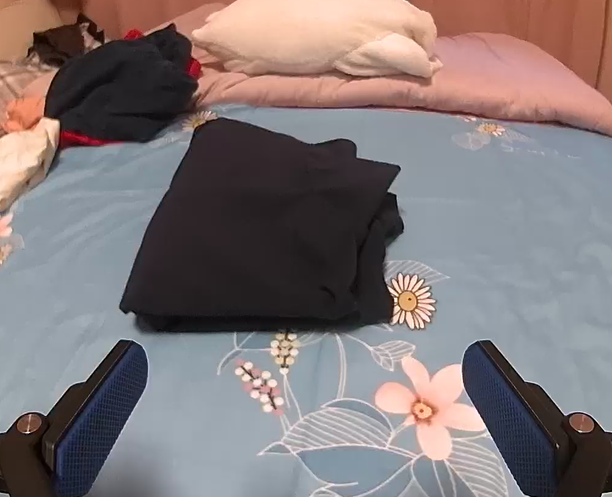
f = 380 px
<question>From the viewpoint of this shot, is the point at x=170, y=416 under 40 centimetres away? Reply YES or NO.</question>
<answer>YES.</answer>
